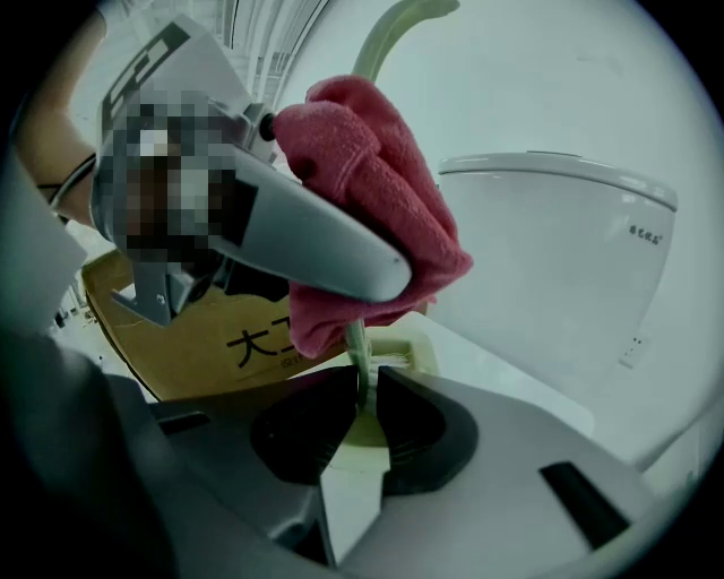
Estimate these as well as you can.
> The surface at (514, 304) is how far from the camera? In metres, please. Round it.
0.20 metres or so.
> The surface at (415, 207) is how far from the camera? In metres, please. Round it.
0.07 metres or so.
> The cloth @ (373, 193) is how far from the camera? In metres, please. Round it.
0.06 metres or so.
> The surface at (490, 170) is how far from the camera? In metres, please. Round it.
0.18 metres or so.
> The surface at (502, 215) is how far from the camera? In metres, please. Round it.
0.19 metres or so.
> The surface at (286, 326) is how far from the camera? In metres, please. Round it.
0.32 metres or so.
